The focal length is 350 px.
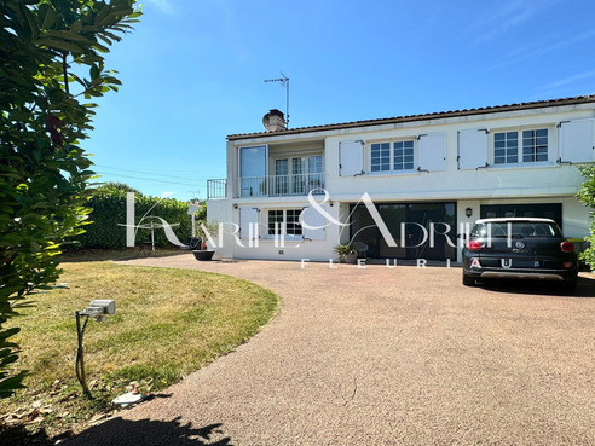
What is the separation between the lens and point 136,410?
2.70 m

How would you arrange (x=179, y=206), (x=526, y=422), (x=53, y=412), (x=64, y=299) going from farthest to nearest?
(x=179, y=206) > (x=64, y=299) > (x=53, y=412) > (x=526, y=422)

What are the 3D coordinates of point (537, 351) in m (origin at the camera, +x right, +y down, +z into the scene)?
(2.53, 1.34, 3.46)

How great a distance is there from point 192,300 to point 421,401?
4701 millimetres

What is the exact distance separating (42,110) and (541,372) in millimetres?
4207

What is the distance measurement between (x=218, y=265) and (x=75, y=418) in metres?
10.4

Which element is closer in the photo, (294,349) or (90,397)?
(90,397)

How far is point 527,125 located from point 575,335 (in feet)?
31.3

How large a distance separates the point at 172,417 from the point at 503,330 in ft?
12.5

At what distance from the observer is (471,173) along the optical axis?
11.7 metres

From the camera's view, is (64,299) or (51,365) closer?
(51,365)

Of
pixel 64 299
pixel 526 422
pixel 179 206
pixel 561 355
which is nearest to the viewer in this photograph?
pixel 526 422

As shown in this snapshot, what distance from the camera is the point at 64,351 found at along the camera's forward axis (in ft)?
12.9

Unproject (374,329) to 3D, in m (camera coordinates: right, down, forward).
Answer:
(1.01, 1.37, 4.45)

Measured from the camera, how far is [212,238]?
1565 cm

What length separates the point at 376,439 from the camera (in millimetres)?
2118

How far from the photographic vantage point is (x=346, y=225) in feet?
45.6

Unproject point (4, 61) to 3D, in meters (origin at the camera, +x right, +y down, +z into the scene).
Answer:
(-1.50, -0.83, 2.00)

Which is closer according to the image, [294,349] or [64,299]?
[294,349]

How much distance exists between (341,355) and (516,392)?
158 cm

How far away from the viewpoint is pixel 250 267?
39.6 feet

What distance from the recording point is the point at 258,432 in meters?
2.28

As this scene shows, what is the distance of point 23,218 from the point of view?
6.34ft
